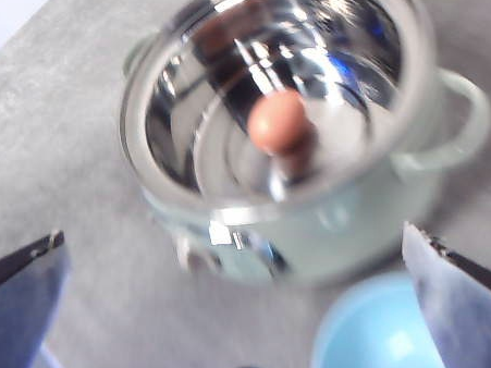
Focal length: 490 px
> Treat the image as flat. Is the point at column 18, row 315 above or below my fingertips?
below
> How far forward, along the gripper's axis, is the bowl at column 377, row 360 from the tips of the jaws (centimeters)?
14.6
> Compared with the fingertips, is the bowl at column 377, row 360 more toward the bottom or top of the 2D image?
bottom
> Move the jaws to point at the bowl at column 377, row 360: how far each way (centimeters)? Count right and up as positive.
[+9.3, -18.3]
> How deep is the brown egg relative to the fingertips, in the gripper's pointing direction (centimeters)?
25.8
